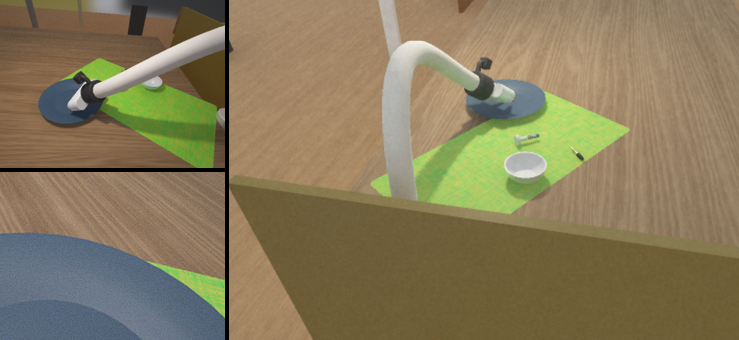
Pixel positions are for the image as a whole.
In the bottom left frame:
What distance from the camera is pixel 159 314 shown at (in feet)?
0.599

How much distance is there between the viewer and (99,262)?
0.198m

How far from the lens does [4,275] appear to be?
0.168 m

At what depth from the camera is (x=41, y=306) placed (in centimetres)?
16.7

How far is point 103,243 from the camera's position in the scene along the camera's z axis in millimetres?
249

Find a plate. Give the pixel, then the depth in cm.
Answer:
(55,335), 15.3 cm

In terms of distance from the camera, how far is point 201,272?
10.12 inches

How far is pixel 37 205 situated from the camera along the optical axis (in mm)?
268

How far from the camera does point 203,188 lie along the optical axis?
0.438m
